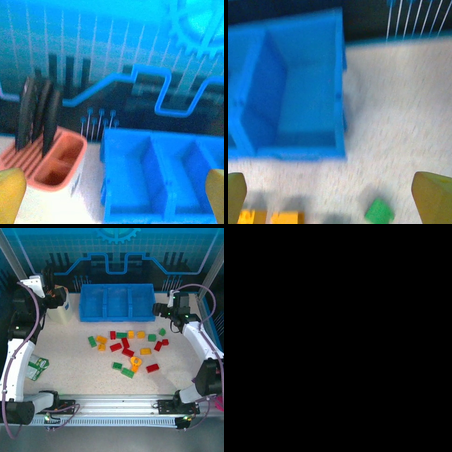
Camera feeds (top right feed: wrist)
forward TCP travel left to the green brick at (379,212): 0.092 m
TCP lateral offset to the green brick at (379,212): 0.070 m right
